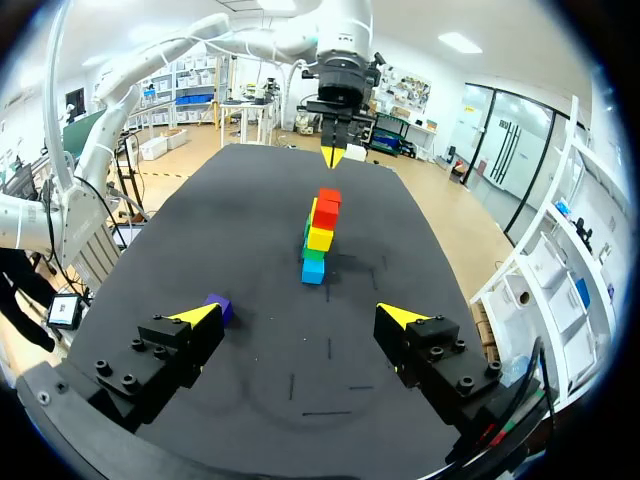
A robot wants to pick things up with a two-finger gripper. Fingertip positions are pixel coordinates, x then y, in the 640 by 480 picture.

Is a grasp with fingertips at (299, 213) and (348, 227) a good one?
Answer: Yes

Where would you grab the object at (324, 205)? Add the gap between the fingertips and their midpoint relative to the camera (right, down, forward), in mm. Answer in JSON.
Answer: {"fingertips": [[306, 214], [342, 223]], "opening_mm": 54, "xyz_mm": [26, -20, 307]}

